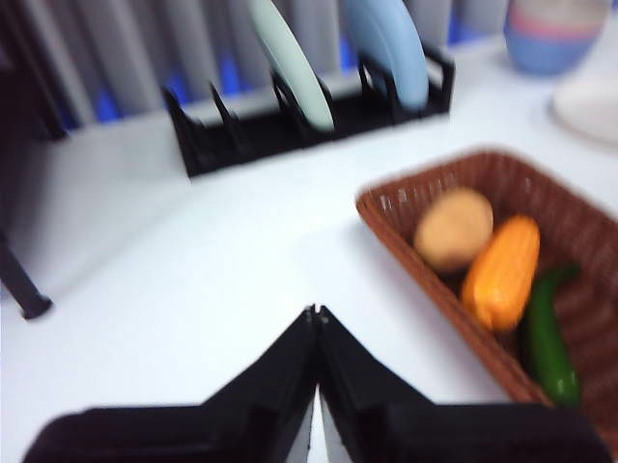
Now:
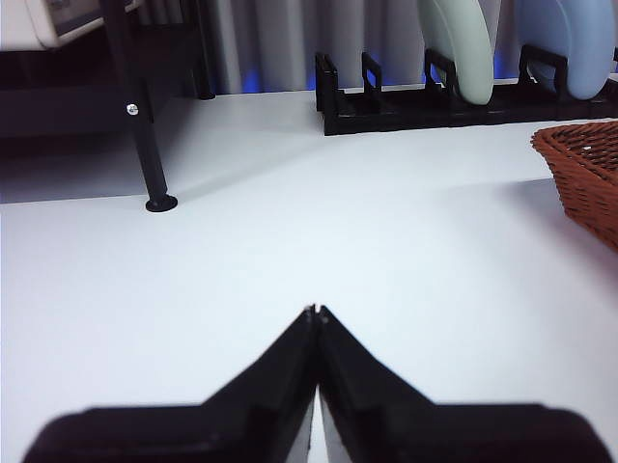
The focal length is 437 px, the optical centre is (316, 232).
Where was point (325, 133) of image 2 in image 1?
[188, 174]
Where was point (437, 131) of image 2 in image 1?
[293, 158]
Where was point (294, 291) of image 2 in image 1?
[174, 388]
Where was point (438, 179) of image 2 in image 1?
[293, 224]
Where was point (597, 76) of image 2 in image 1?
[419, 91]
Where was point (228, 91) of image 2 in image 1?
[81, 120]
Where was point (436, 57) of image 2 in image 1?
[281, 82]
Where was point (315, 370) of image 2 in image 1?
on the gripper
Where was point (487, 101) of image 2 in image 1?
[331, 127]
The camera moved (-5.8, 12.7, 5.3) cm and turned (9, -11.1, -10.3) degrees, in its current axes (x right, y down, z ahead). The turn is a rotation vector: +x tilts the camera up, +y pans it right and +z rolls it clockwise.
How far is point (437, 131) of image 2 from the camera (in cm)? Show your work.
In image 1: (293, 158)
Lens distortion: small
With the camera's turn undone = (293, 158) rotated by (-9, 11.1, 10.3) degrees = (385, 231)
Parallax in y = 231 - 131 = 100 px
Pixels from centre = 231 - 232 = -1 px
Depth = (focal length * move down - pixels from centre * move ahead) / parallax = (437 * 12.7 - (-1) * 5.3) / 100 = (5549.9 - (-5.3)) / 100 = 5555.2 / 100 = 55.6 cm
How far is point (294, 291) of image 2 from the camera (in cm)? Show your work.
In image 1: (174, 388)
Lens distortion: small
With the camera's turn undone = (174, 388) rotated by (-9, 11.1, 10.3) degrees = (225, 438)
Parallax in y = 438 - 291 = 147 px
Pixels from centre = 438 - 232 = 206 px
Depth = (focal length * move down - pixels from centre * move ahead) / parallax = (437 * 12.7 - 206 * 5.3) / 147 = (5549.9 - 1091.8) / 147 = 4458.1 / 147 = 30.3 cm
